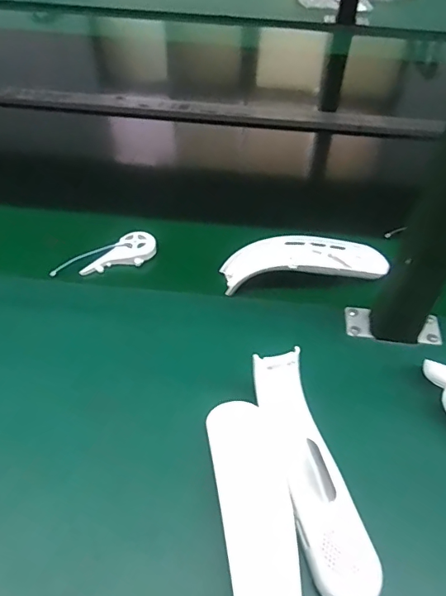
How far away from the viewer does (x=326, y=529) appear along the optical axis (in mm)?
345

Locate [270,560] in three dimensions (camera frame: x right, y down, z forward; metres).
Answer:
(0.033, 0.181, 0.312)

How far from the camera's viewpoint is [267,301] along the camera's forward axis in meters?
0.543

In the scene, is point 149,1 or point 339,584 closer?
point 339,584

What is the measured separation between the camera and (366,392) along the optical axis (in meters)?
0.480

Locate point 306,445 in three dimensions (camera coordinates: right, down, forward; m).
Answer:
(0.071, 0.127, 0.391)

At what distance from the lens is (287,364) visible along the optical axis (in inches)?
16.15

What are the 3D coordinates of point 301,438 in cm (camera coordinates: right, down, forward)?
(6.8, 12.2, 39.6)

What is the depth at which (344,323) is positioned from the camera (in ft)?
1.673

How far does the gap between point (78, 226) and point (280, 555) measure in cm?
46.2

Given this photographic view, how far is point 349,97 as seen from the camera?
3.995 ft

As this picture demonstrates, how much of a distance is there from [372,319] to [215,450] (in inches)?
9.44

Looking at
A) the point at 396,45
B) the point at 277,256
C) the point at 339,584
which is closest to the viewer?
the point at 339,584

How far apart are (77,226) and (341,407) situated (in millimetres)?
398

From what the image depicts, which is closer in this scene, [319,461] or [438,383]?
[319,461]

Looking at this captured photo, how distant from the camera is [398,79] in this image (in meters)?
1.137

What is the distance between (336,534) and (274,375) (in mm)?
135

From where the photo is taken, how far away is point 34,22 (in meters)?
1.470

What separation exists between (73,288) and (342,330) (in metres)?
0.315

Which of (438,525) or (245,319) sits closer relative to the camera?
(438,525)

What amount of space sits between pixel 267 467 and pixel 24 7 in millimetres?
1551

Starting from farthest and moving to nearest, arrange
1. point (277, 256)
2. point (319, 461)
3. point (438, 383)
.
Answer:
point (277, 256), point (438, 383), point (319, 461)

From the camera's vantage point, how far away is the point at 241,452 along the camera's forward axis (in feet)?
1.250
